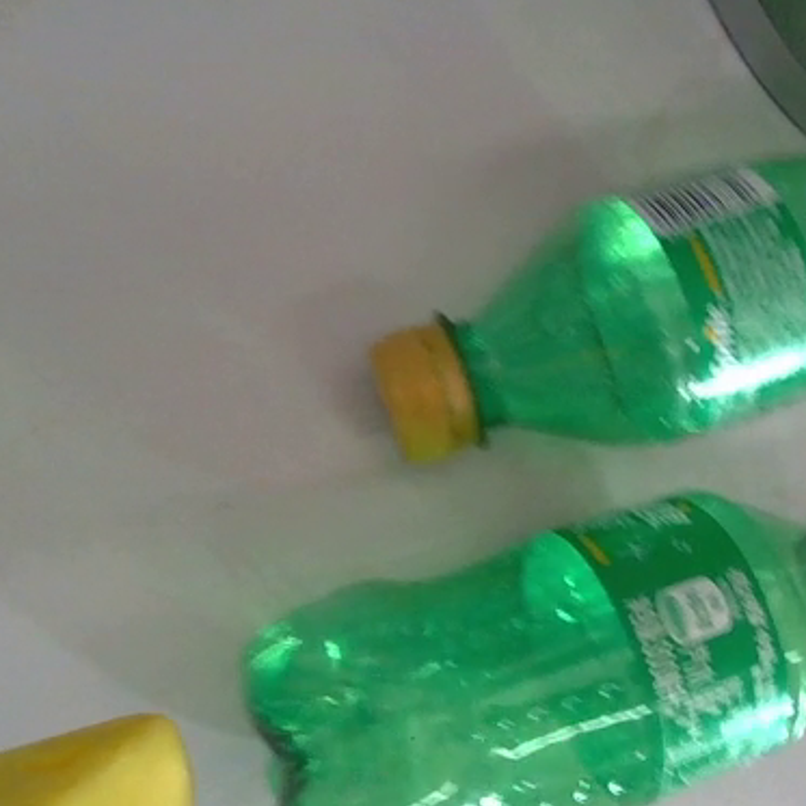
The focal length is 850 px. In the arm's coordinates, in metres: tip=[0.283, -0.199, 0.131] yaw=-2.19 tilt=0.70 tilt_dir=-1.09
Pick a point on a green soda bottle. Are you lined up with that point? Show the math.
Green soda bottle: pixel (495, 703)
Spot straight below the gripper: (418, 691)
Offset right in the picture ~ 0.013 m
Offset up in the picture ~ -0.003 m
Picture right, in the arm's axes = (cos(yaw), sin(yaw)) = (cos(-2.19), sin(-2.19)) = (-0.580, -0.814)
Picture up, in the arm's axes = (-sin(yaw), cos(yaw)) = (0.814, -0.580)
Move = offset right * picture right + offset up * picture up = 0.013 * (-0.580, -0.814) + (-0.003) * (0.814, -0.580) = (-0.010, -0.009) m
Target = tip + move = (0.283, -0.199) + (-0.010, -0.009) = (0.273, -0.208) m
Length of the move = sqrt((-0.010)**2 + (-0.009)**2) = 0.013 m
Lined up (within 0.02 m)? 0.013 < 0.02, so yes
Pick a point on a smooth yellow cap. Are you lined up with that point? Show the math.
Smooth yellow cap: pixel (420, 368)
Spot straight below the gripper: (418, 691)
Offset right in the picture ~ 0.004 m
Offset up in the picture ~ 0.064 m
Picture right, in the arm's axes = (cos(yaw), sin(yaw)) = (cos(-2.19), sin(-2.19)) = (-0.580, -0.814)
Picture up, in the arm's axes = (-sin(yaw), cos(yaw)) = (0.814, -0.580)
Move = offset right * picture right + offset up * picture up = 0.004 * (-0.580, -0.814) + 0.064 * (0.814, -0.580) = (0.050, -0.040) m
Target = tip + move = (0.283, -0.199) + (0.050, -0.040) = (0.333, -0.239) m
Length of the move = sqrt(0.050**2 + (-0.040)**2) = 0.064 m
Lined up (within 0.02 m)? 0.064 >= 0.02, so no
